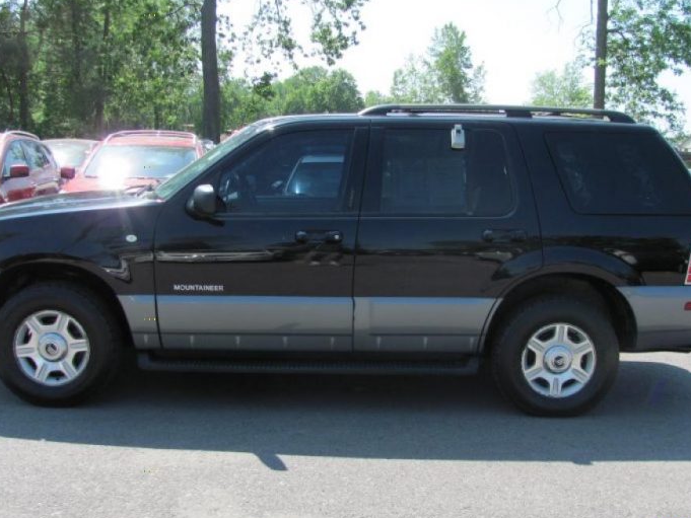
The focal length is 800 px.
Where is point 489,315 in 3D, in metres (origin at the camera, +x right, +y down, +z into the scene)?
(0.92, 0.36, 5.11)

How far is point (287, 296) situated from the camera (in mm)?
5037

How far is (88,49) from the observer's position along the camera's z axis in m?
39.8

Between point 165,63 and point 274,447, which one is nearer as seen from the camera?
point 274,447

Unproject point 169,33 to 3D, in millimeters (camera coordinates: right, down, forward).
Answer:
(-4728, -6065, 21607)

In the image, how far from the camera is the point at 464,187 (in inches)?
203

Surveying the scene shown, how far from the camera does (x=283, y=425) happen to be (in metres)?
4.98

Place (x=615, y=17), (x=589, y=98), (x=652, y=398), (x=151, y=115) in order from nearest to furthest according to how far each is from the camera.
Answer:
(x=652, y=398)
(x=615, y=17)
(x=589, y=98)
(x=151, y=115)

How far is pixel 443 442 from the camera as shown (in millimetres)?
4765

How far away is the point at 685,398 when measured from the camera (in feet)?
18.8

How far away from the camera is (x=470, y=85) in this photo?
74407mm

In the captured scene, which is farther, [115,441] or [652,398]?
[652,398]

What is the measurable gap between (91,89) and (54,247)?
1530 inches

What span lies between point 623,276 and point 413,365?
4.78ft

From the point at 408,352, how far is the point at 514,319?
28.2 inches

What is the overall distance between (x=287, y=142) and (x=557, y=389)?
7.80ft

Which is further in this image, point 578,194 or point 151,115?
point 151,115

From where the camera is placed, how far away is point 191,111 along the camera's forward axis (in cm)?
6710

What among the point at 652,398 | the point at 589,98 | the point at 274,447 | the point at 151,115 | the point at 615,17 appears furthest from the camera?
the point at 151,115

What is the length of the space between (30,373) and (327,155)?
2.35m

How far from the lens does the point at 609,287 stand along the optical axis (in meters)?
5.20

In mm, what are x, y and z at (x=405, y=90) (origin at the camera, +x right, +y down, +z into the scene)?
(5916, -16640, 79174)

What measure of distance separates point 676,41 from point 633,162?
1715cm
